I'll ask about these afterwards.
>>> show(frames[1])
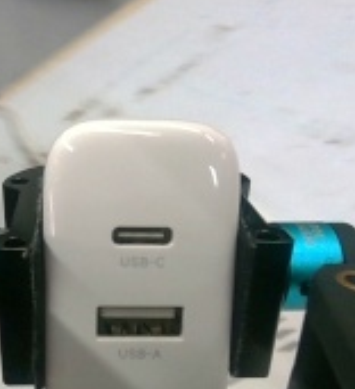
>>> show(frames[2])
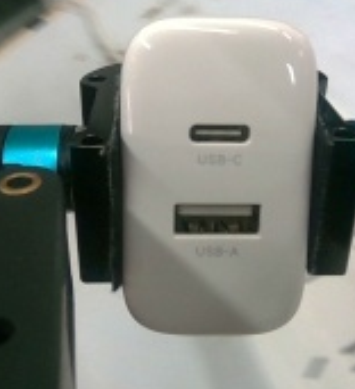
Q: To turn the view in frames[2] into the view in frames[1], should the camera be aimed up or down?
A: Up.
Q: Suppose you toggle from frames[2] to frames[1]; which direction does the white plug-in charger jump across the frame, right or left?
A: Left.
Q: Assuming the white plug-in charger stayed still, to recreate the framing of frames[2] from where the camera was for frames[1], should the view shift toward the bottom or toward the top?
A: Toward the bottom.
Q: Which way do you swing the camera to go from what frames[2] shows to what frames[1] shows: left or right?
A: Right.
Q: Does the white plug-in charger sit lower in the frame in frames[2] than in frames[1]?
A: No.
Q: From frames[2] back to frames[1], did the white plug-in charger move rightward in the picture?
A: No.
